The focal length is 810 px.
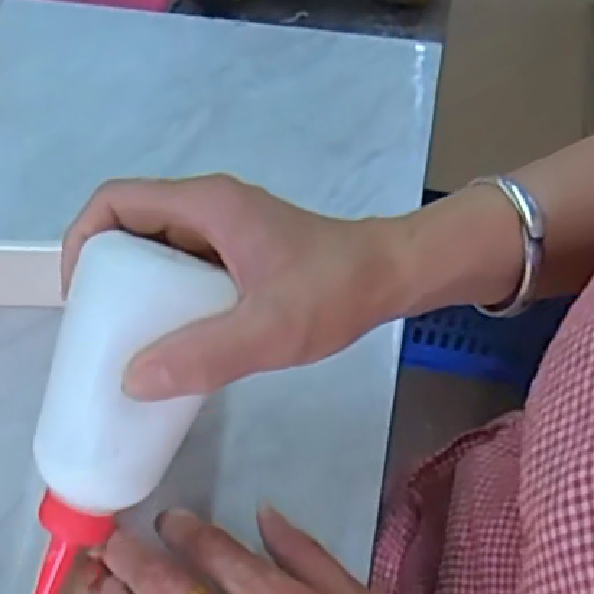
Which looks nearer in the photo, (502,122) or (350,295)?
(350,295)

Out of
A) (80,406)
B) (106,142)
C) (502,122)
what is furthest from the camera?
(502,122)

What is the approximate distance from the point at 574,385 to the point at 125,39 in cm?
46.1

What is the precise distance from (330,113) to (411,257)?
0.831 feet

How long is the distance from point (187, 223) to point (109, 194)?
3.3 centimetres

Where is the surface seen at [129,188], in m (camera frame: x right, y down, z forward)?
(-0.066, -0.043, 0.313)

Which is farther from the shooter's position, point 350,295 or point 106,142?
point 106,142

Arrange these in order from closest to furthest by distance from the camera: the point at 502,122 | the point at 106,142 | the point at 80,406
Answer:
the point at 80,406
the point at 106,142
the point at 502,122

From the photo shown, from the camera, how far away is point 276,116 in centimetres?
55.0

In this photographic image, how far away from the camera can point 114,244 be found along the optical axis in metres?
0.303

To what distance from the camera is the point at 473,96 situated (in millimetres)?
959

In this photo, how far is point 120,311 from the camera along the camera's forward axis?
28.6 cm

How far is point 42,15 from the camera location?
60.3 cm

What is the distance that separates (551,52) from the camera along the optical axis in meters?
0.959

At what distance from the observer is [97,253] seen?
0.298 metres

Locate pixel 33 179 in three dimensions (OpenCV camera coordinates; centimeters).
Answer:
(-17.4, -7.7, 52.1)

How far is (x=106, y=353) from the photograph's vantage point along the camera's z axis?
0.935 ft

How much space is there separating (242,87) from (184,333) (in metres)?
0.316

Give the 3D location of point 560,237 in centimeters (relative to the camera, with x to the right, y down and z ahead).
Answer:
(10.7, -2.5, 34.8)

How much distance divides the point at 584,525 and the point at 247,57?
17.52 inches

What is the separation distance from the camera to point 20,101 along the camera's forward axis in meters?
0.563

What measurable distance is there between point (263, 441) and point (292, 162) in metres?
0.194
